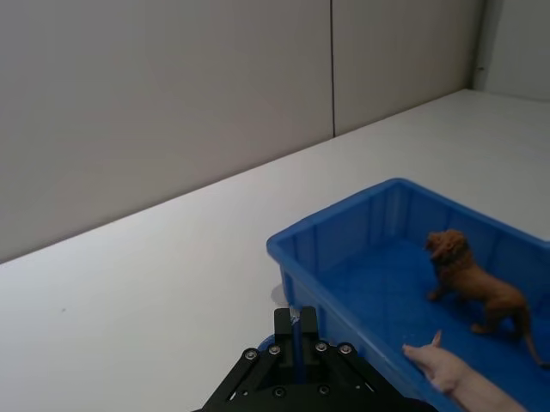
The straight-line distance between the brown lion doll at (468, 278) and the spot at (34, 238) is 19.1 in.
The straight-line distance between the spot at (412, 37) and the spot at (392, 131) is 7.7 in.
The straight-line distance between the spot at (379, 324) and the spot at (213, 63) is 15.4 in.
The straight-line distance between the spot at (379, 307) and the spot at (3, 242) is 17.2 in.
